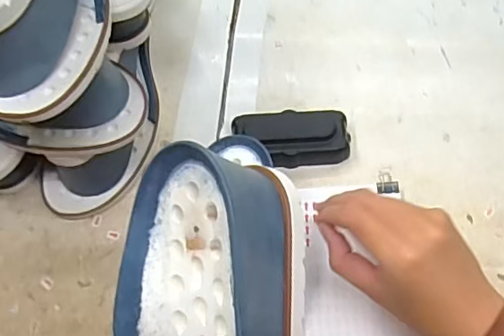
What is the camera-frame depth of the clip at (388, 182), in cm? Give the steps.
Opposite edges: (388, 169), (388, 195)
Physical size parallel to the image plane ≈ 2.3 cm
Size in the image = 195 - 169 = 26 px
Focal length ≈ 520 px
Distance from the camera = focal length × physical size / size in the image = 520 × 2.3 / 26 = 46.0 cm
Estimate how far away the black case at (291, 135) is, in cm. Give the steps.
Opposite edges: (231, 132), (347, 120)
Physical size parallel to the image plane ≈ 10.9 cm
Size in the image = √((347 - 231)² + (132 - 120)²) = 117 px
Distance from the camera = focal length × physical size / size in the image = 520 × 10.9 / 117 = 48.4 cm
